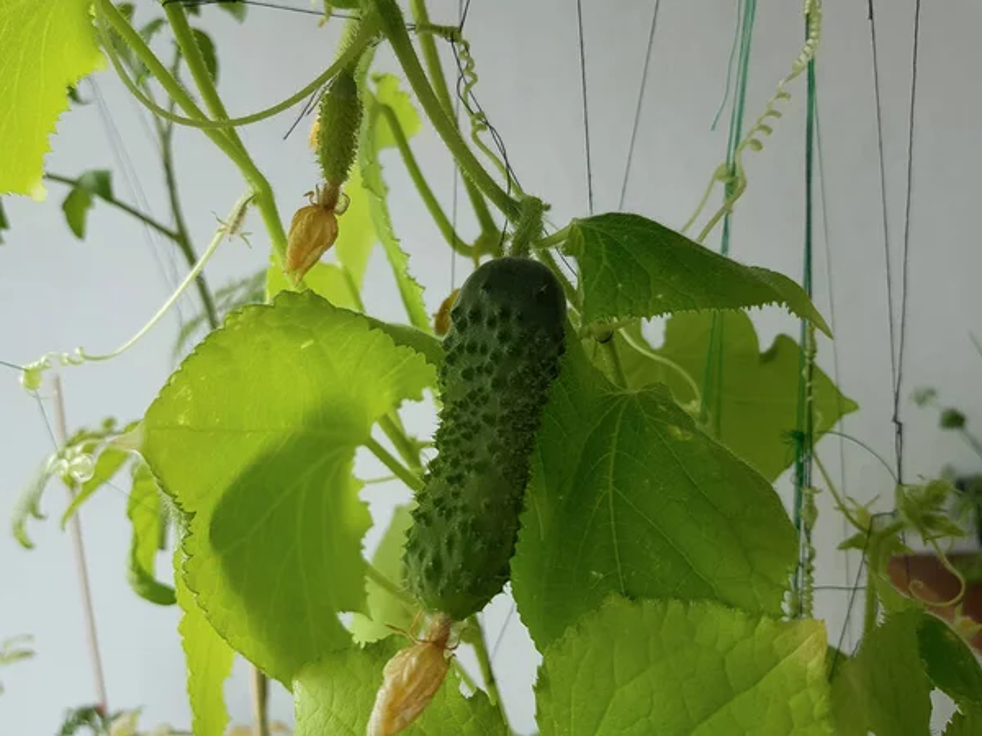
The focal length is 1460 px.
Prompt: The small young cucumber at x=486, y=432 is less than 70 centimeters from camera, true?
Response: yes

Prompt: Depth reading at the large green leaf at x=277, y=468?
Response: 44.0 centimeters

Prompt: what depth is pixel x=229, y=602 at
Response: 42.8 centimeters

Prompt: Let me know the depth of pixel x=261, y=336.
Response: 41.1 centimeters

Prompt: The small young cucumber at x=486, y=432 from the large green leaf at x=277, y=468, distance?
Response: 8.5 centimeters

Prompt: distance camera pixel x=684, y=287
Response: 37.2 centimeters

